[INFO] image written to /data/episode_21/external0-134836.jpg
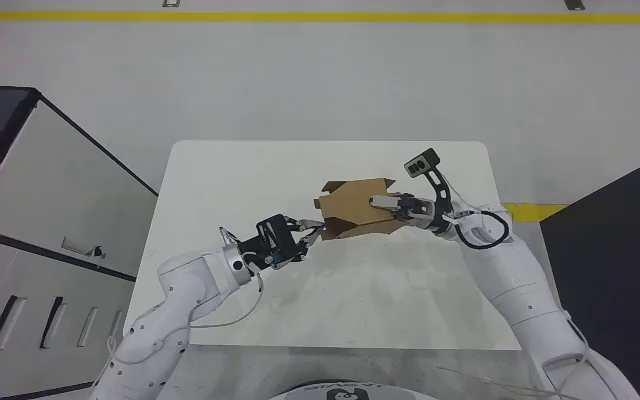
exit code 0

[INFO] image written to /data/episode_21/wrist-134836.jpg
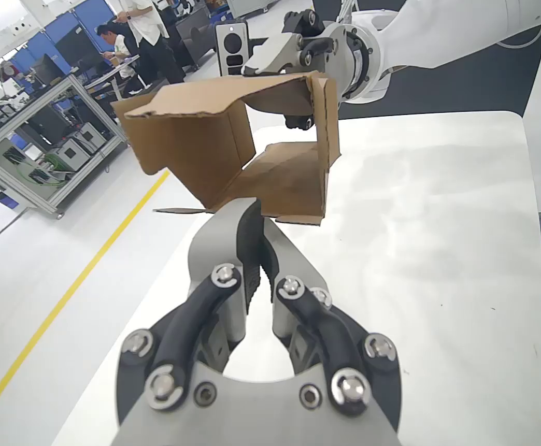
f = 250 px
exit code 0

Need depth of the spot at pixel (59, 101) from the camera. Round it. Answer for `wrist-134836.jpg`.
About 2.7 m

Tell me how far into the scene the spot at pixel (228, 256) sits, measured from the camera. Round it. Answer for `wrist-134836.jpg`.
About 0.1 m

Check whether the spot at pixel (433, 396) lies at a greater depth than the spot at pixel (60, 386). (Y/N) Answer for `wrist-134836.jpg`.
N

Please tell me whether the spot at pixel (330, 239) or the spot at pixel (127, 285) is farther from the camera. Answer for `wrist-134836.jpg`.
The spot at pixel (127, 285)

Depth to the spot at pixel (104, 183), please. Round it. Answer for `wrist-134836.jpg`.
About 2.5 m

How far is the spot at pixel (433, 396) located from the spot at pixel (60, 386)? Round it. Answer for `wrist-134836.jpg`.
About 1.8 m

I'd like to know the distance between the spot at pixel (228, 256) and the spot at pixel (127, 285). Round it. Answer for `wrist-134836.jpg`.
About 1.7 m

